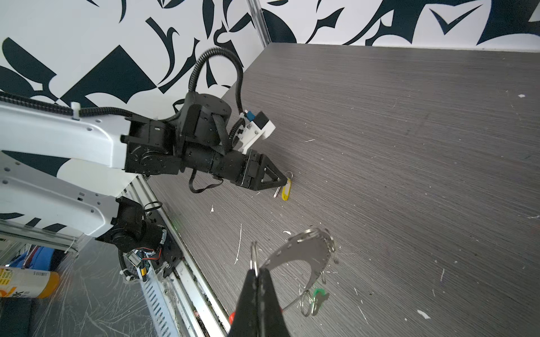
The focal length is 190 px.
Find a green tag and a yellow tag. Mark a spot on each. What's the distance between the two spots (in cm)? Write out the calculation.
Green tag: at (318, 293), depth ≈ 30.4 cm
Yellow tag: at (287, 189), depth ≈ 41.4 cm
Offset in the image plane ≈ 14.9 cm
Depth offset = 41.4 - 30.4 = 11.0 cm
Distance = sqrt(offset in the image plane^2 + depth offset^2) = sqrt(14.9^2 + 11.0^2) = 18.5 cm
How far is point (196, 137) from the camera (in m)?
0.282
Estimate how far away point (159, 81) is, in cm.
63.7
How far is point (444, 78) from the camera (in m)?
0.401
